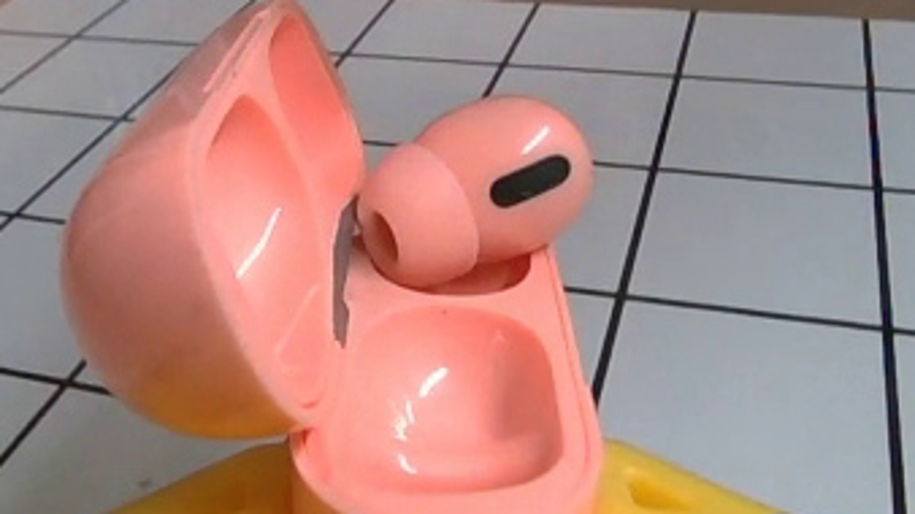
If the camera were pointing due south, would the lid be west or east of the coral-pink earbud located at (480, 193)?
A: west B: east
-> B
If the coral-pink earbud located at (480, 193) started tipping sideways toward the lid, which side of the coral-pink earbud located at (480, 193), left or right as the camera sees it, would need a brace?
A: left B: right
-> A
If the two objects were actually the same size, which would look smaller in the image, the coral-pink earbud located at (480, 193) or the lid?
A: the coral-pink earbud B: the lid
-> A
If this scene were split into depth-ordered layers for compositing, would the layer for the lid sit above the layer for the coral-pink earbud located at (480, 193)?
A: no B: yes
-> B
